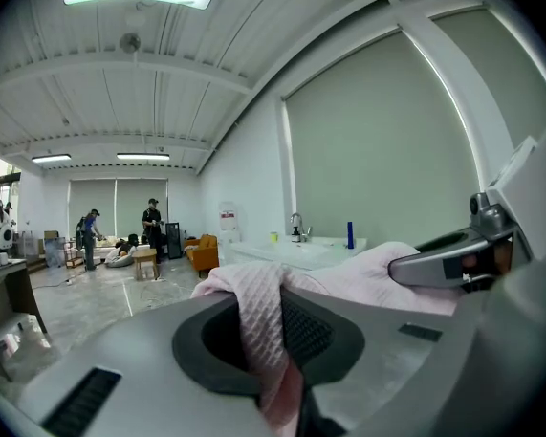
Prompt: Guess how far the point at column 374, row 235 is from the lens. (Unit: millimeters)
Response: 975 mm

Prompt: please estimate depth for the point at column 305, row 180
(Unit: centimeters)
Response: 144.9 cm

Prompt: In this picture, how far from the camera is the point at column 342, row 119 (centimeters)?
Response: 107.0 cm

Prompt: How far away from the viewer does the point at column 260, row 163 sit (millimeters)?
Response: 1749 mm

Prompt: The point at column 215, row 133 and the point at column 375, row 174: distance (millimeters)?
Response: 3005 mm

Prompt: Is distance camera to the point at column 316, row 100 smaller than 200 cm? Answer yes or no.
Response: yes

